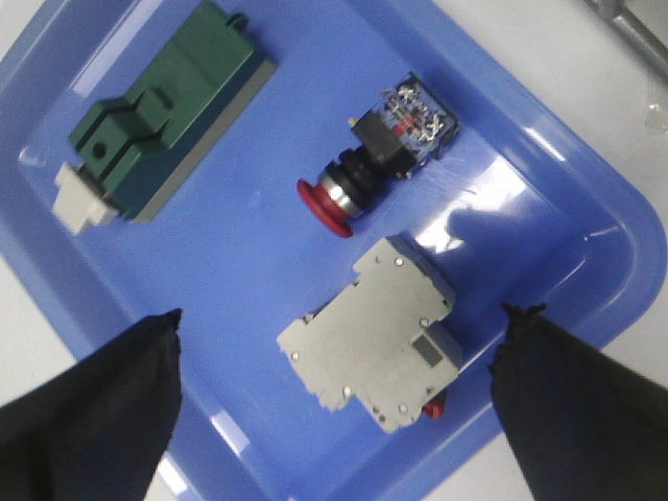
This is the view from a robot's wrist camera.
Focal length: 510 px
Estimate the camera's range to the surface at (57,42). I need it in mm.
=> 303 millimeters
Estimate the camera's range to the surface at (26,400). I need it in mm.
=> 74 millimeters
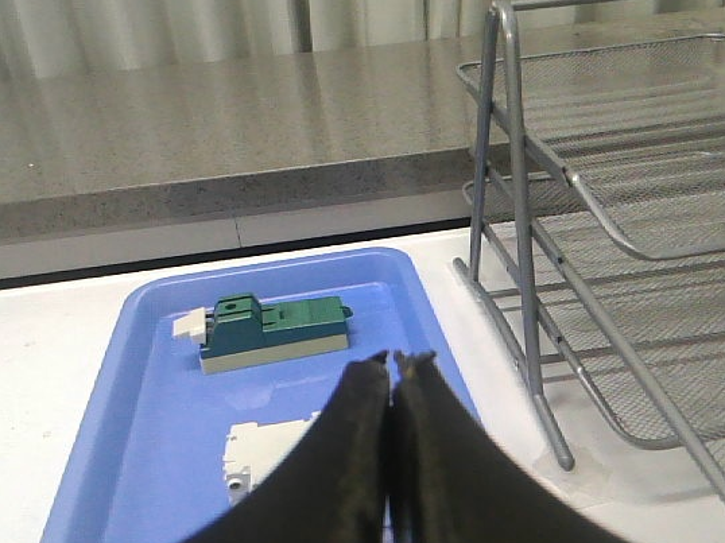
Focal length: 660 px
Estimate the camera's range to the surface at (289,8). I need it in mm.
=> 1115 millimeters
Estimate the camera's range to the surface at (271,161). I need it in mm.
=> 721 millimeters
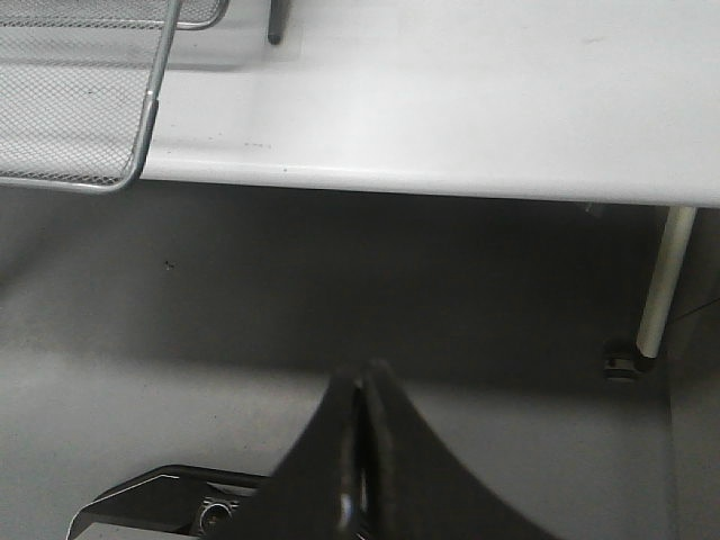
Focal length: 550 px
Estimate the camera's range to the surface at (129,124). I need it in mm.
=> 429 millimeters
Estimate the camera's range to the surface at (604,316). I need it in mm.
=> 1085 millimeters
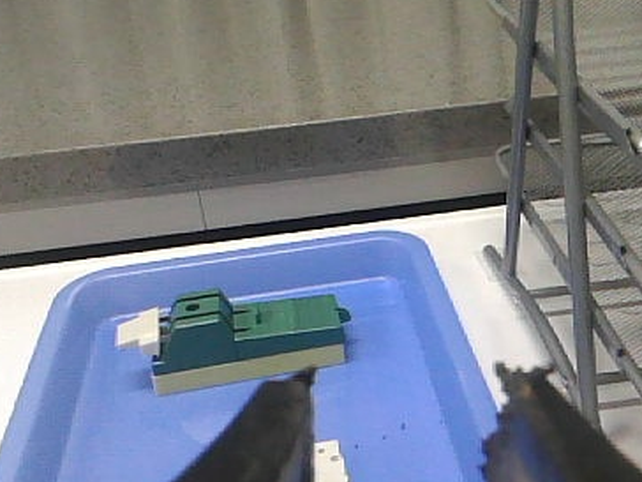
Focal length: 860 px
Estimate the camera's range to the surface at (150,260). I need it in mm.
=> 724 millimeters
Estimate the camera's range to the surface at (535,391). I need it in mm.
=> 108 millimeters
